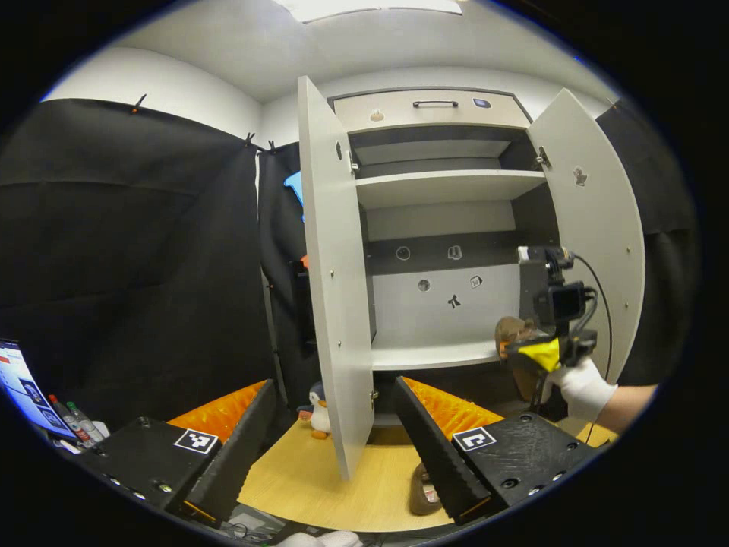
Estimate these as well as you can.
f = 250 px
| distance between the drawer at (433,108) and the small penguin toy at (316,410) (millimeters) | 1087 |
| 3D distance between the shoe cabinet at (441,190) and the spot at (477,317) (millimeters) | 465 |
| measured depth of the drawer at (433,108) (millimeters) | 515 |
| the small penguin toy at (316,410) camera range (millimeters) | 645 |
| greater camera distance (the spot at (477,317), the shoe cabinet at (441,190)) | spot at (477,317) |
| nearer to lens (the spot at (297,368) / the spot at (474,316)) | spot at (474,316) |
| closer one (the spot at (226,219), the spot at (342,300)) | spot at (342,300) |
